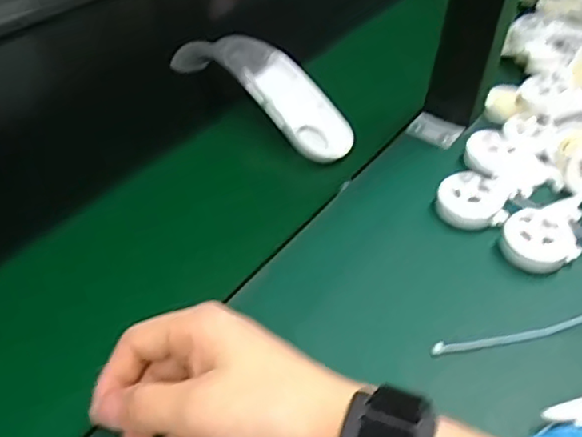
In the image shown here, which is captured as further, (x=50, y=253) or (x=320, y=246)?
(x=50, y=253)

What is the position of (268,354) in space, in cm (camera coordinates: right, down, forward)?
(-1.0, 5.9, 26.8)

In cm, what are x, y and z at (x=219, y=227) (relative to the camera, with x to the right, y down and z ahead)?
(-6.1, 0.8, 53.0)

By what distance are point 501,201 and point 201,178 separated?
0.793 ft

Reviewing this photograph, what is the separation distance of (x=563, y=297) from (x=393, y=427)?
0.730ft

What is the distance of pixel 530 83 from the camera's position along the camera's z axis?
54.9 cm

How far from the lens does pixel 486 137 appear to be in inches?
19.50

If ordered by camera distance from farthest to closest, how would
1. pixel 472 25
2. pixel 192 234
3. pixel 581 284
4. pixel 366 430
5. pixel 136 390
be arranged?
pixel 192 234, pixel 472 25, pixel 581 284, pixel 136 390, pixel 366 430

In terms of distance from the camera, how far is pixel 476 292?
16.43 inches

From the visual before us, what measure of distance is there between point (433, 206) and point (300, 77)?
17.1cm

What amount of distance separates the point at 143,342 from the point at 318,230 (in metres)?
0.180

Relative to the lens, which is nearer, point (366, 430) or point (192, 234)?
point (366, 430)

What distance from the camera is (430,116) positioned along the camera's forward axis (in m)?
0.534

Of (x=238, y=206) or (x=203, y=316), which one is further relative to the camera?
(x=238, y=206)

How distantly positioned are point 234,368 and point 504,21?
1.152ft

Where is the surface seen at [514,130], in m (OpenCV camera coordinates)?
(0.185, -0.073, 0.512)

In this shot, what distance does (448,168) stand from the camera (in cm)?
48.7

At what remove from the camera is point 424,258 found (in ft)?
1.405

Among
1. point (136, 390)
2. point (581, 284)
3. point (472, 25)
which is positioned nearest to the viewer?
point (136, 390)

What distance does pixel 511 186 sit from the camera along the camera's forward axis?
0.466m

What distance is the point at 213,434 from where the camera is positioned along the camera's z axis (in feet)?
0.835

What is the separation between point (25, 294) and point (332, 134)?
281mm

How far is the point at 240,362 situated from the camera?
0.869ft
